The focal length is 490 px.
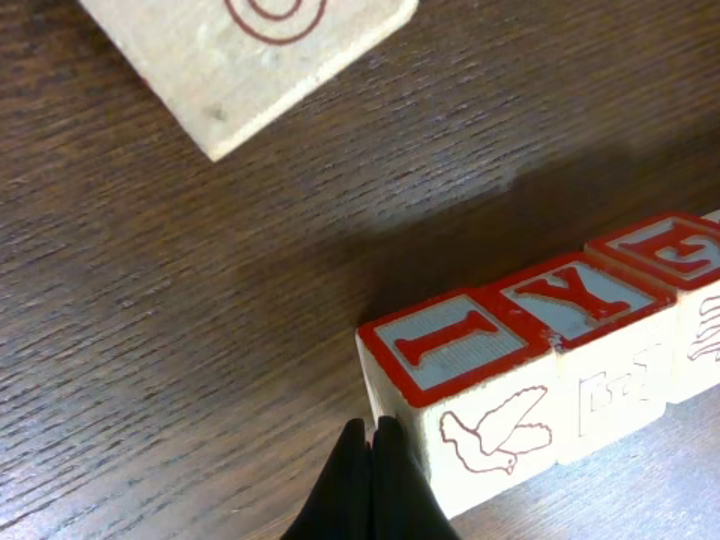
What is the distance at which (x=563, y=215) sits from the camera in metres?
0.11

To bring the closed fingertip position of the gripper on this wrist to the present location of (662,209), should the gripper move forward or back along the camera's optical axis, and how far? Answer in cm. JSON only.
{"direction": "forward", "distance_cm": 2.9}

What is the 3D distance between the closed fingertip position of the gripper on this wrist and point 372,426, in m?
0.02

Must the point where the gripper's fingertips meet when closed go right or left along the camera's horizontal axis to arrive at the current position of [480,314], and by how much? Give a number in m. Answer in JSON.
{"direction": "right", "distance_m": 0.023}

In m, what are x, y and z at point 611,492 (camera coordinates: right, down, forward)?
(0.090, 0.080, 0.170)

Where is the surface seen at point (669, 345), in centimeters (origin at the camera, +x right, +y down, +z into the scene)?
(6.3, 1.6, 9.7)

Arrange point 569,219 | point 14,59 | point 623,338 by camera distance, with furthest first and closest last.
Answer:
point 569,219, point 623,338, point 14,59

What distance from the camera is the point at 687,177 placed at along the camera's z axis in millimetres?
123

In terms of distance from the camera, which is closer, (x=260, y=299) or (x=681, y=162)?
(x=260, y=299)

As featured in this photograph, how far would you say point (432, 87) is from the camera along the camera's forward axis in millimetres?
91

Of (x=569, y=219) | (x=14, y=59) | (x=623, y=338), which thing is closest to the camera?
(x=14, y=59)

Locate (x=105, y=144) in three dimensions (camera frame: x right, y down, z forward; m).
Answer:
(-0.040, -0.020, 0.077)

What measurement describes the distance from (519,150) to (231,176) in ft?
0.20

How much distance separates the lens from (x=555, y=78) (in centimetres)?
9.9

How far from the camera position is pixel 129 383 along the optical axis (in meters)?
0.09

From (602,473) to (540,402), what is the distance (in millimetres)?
99

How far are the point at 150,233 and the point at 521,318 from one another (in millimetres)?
71

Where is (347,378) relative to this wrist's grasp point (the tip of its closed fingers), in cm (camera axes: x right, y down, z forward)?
(-0.5, -0.9, 1.6)

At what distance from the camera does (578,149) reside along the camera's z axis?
10.8 cm

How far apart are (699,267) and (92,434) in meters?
0.13

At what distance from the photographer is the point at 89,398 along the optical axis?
9.2 centimetres

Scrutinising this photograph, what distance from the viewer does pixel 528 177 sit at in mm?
106

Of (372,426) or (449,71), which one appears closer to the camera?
(449,71)

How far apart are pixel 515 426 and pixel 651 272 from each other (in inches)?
1.75

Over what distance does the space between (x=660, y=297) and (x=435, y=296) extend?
0.149 feet

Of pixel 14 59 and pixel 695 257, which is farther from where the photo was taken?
pixel 695 257

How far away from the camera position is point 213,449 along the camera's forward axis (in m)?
0.11
